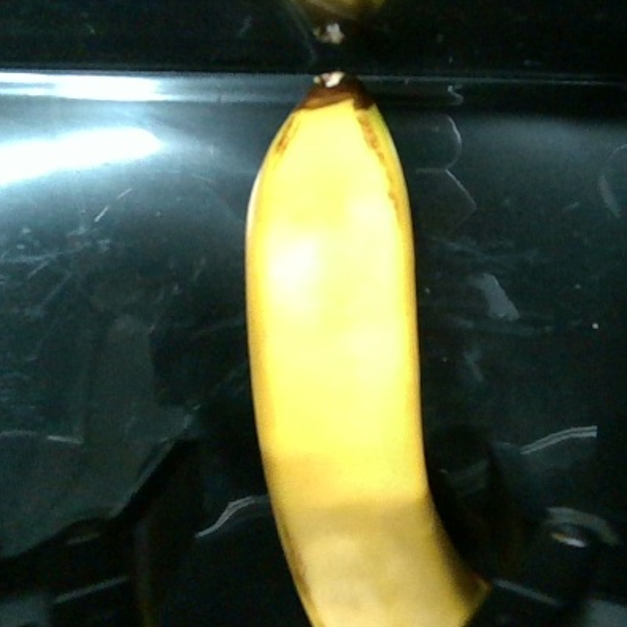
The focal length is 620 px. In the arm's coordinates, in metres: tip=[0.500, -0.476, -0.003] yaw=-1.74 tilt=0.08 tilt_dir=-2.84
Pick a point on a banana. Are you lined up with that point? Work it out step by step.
Banana: at (372, 557)
Spot straight below the gripper: (344, 487)
Offset right in the picture ~ 0.007 m
Offset up in the picture ~ 0.008 m, ignoring height (the point only appears below the landing spot because of the viewpoint)
Picture right, in the arm's axes = (cos(yaw), sin(yaw)) = (cos(-1.74), sin(-1.74)) = (-0.168, -0.986)
Picture up, in the arm's axes = (-sin(yaw), cos(yaw)) = (0.986, -0.168)
Move = offset right * picture right + offset up * picture up = 0.007 * (-0.168, -0.986) + 0.008 * (0.986, -0.168) = (0.007, -0.008) m
Target = tip + move = (0.500, -0.476) + (0.007, -0.008) = (0.507, -0.484) m
Length of the move = sqrt(0.007**2 + (-0.008)**2) = 0.011 m
Lined up (within 0.02 m)? 0.011 < 0.02, so yes
